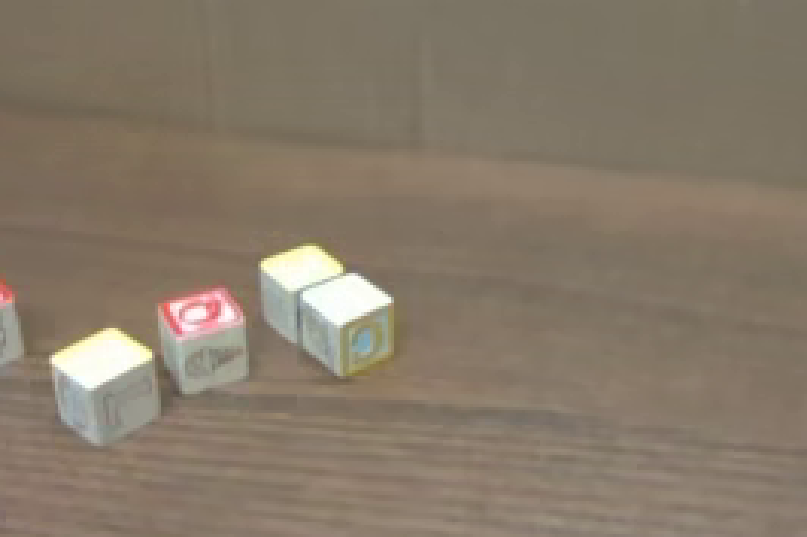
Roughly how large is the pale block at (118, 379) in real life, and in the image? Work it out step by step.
Actual size ≈ 4.4 cm
Endpoints: (57, 411), (152, 363)
Size in the image = sqrt((152 - 57)^2 + (411 - 363)^2) = 106 px
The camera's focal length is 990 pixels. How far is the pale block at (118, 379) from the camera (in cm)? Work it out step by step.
Depth = focal length * actual size / size in the image = 990 * 4.4 / 106 = 41.1 cm
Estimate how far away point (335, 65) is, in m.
0.653
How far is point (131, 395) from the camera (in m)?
0.389
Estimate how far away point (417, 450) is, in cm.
38.7
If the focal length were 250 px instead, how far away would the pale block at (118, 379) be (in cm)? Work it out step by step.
Depth = focal length * actual size / size in the image = 250 * 4.4 / 106 = 10.4 cm
